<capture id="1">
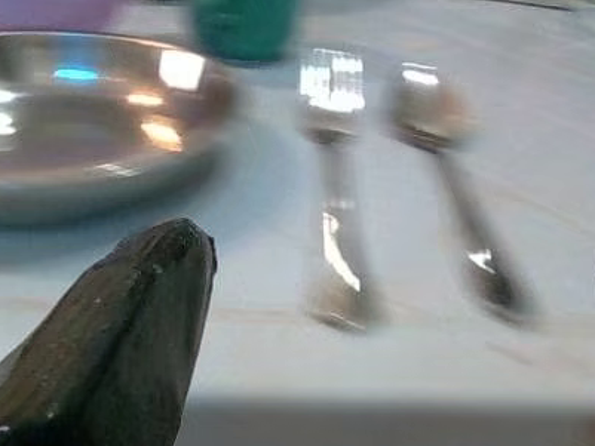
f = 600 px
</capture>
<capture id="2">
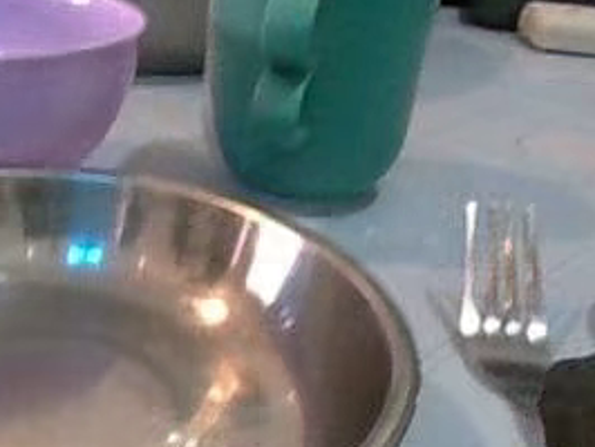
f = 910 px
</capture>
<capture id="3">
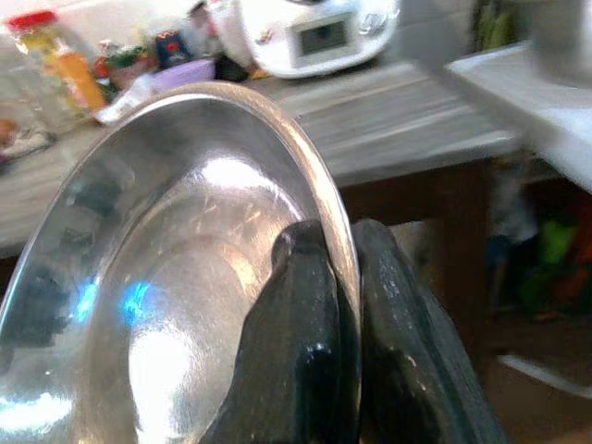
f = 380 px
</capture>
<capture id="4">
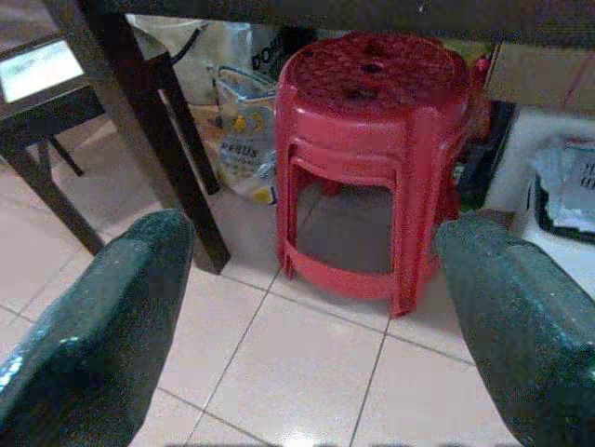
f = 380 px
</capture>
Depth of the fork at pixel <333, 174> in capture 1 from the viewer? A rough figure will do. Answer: Seen from the camera, the fork at pixel <333, 174> in capture 1 lies at a depth of 27 centimeters.
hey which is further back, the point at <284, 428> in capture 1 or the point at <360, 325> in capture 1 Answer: Of the point at <284, 428> in capture 1 and the point at <360, 325> in capture 1, the more remote from the camera is the point at <360, 325> in capture 1.
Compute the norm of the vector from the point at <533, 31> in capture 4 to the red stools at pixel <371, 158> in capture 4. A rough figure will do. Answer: The red stools at pixel <371, 158> in capture 4 lies at a distance from the point at <533, 31> in capture 4 of about 27 centimeters.
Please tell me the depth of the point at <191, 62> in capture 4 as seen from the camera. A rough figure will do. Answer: Seen from the camera, the point at <191, 62> in capture 4 lies at a depth of 104 centimeters.
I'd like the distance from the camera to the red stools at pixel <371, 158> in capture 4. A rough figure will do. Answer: The z-distance from the camera to the red stools at pixel <371, 158> in capture 4 is 53 centimeters.
